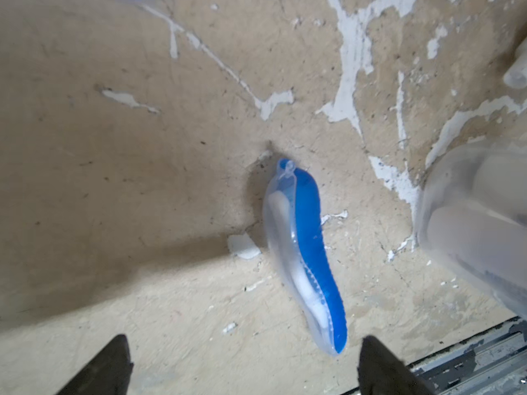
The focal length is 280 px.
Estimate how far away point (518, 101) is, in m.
0.155
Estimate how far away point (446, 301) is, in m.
0.198
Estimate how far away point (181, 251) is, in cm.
11.7
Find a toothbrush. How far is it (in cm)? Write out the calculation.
Position in the image: (305, 260)
Edges: (277, 263), (325, 253)
Size in the image = √((325 - 277)² + (263 - 253)²) = 49 px
Actual size ≈ 2.2 cm
Distance = focal length · actual size / size in the image = 280 · 2.2 / 49 = 12.6 cm
